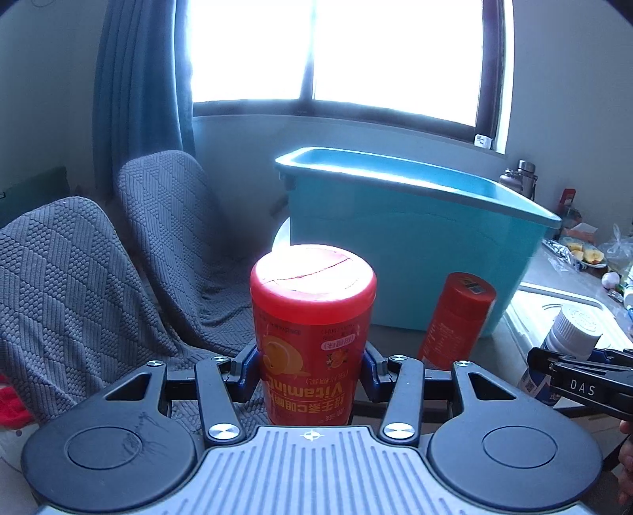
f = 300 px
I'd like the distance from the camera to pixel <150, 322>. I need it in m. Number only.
0.617
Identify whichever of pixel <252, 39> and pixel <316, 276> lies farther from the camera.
pixel <252, 39>
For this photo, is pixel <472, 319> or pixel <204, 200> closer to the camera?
pixel <472, 319>
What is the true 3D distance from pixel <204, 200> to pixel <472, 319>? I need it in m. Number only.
0.888
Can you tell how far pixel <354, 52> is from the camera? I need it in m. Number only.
0.905
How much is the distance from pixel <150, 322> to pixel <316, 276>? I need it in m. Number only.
0.650
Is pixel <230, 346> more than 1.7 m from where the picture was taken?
no
